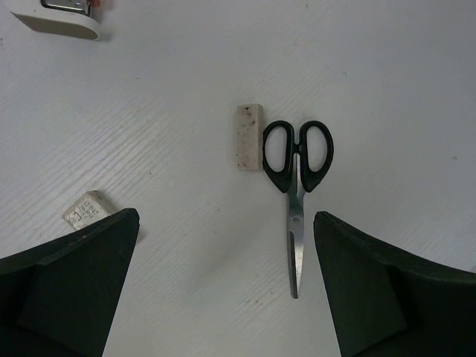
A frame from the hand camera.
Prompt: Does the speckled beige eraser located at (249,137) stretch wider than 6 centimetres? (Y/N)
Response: N

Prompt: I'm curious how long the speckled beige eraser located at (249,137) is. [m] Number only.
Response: 0.053

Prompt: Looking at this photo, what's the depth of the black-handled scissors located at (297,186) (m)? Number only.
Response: 0.254

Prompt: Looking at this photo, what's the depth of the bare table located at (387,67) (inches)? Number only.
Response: 10.3

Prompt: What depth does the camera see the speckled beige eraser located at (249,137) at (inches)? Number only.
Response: 9.3

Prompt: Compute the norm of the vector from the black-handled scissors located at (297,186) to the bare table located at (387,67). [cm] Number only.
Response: 13.6

